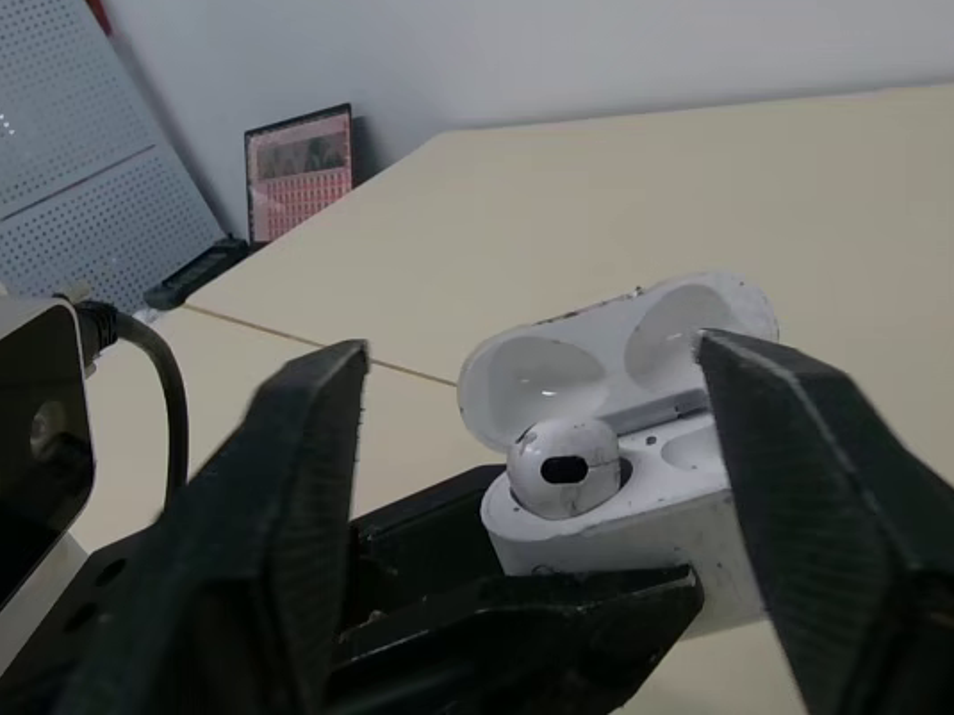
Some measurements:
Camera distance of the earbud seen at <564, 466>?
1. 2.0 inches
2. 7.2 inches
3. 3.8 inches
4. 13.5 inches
3
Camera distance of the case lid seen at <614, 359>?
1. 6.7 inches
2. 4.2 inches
2
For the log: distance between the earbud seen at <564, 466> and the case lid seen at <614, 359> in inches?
0.8 inches.
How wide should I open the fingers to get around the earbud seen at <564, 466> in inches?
0.6 inches.
